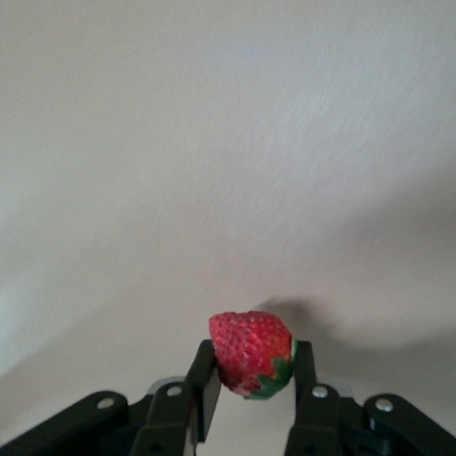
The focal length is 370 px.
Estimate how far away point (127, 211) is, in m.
0.201
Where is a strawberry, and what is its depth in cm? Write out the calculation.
Location: (254, 343)
Opposite edges: (247, 311), (266, 398)
Size in pixels = √((266 − 247)² + (398 − 311)²) = 89 px
True size ≈ 3.2 cm
Depth = focal length × true size ÷ size in pixels = 370 × 3.2 ÷ 89 = 13.3 cm
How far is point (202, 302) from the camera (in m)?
0.192
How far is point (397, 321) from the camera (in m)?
0.155
